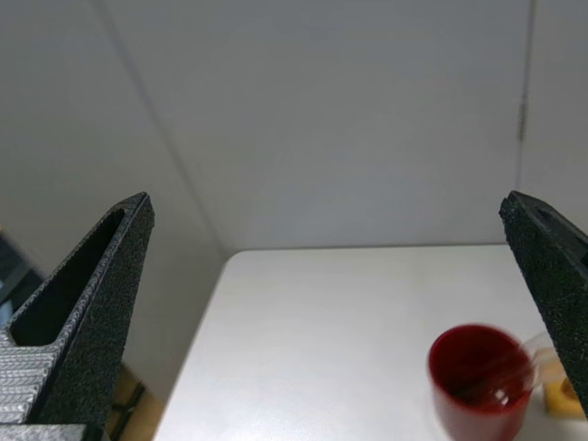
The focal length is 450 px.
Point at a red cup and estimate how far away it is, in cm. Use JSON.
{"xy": [480, 363], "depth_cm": 41.6}
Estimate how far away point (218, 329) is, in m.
0.584
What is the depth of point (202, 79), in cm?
50.1
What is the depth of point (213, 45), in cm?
46.9
